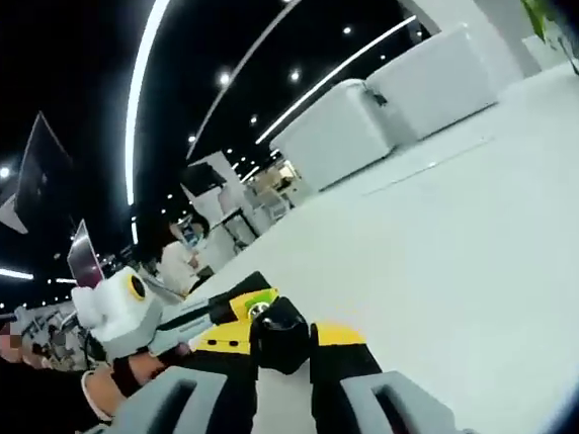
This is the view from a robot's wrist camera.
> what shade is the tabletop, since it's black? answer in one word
white
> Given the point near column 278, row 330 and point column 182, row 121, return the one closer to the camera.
point near column 278, row 330
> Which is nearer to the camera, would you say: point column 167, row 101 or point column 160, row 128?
point column 167, row 101
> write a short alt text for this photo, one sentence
a tilted wide-angle view from a gripper over a white table in a large room with a dark ceiling and bright strip lights.
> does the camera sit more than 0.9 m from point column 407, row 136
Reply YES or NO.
NO
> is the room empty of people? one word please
no
